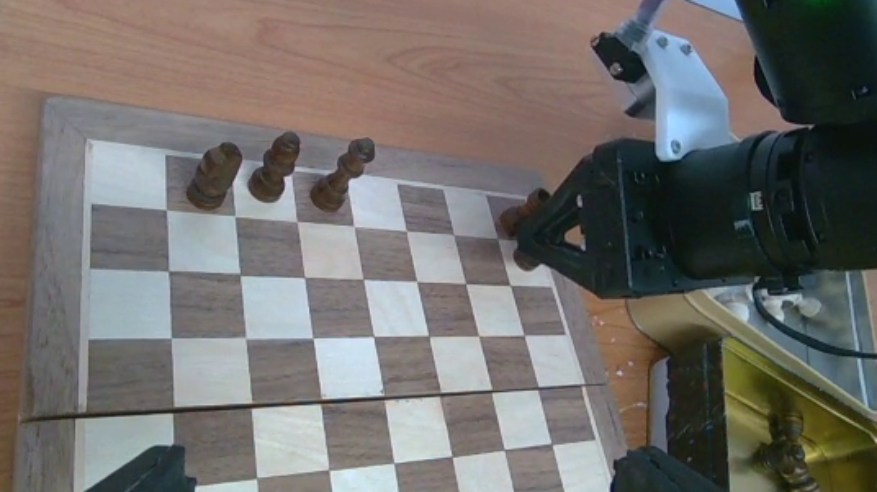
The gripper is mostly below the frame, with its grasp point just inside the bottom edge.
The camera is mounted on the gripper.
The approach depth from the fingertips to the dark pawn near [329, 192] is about 22.8cm.
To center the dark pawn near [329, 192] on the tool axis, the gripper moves 3.7cm to the left and 3.2cm down.
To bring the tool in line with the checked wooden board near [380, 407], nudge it left.
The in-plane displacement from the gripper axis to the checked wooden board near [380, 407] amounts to 1.0cm to the left and 11.1cm down.
